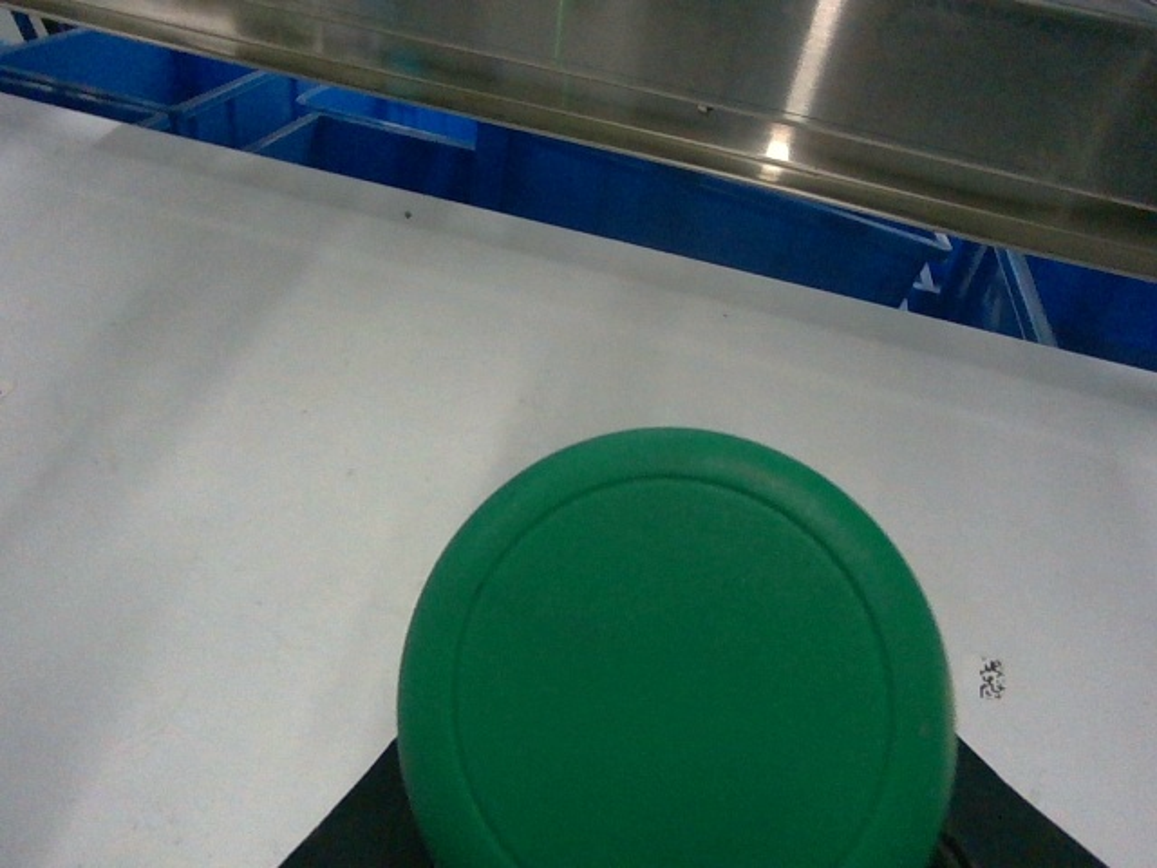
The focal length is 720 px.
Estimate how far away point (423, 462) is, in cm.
33.7
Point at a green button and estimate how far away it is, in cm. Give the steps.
Pixel: (678, 660)
Edges: (404, 648), (944, 648)
Apparent span = 944 − 404 = 540 px
Physical span ≈ 5.0 cm
Depth = focal length × physical span ÷ apparent span = 720 × 5.0 ÷ 540 = 6.7 cm
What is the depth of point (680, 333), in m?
0.414
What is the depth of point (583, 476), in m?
0.069
